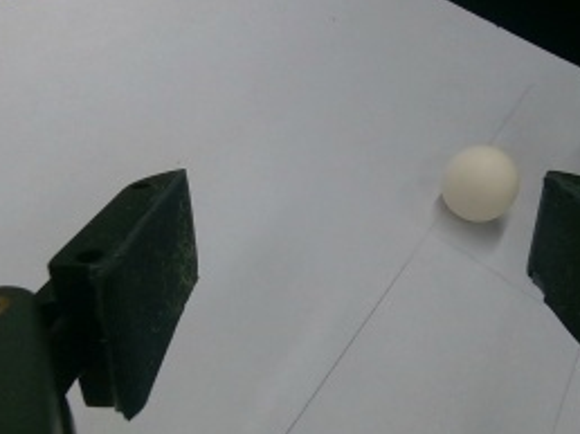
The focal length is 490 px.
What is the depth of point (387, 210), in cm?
26.4
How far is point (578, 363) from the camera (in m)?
0.231
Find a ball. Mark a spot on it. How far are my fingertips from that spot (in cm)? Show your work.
Where the fingertips would meet: at (353, 224), depth ≈ 10.8 cm
Ball: at (479, 183), depth ≈ 24.4 cm
Forward = object depth − fingertip depth = 24.4 − 10.8 = 13.6 cm
Right of the fingertips ≈ 6.9 cm
Down from the fingertips ≈ -2.6 cm
Total distance = √(forward² + right² + down²) = √(13.6² + 6.9² + (-2.6)²) = 15.5 cm
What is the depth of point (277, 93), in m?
0.303
